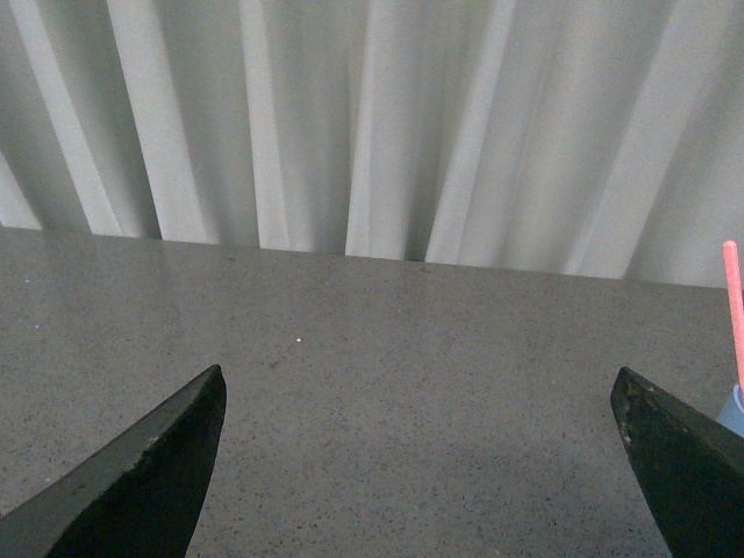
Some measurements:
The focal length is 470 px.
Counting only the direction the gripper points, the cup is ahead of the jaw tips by 16.1 centimeters.
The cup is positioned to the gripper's right.
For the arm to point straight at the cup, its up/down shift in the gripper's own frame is 17.3 centimeters down.
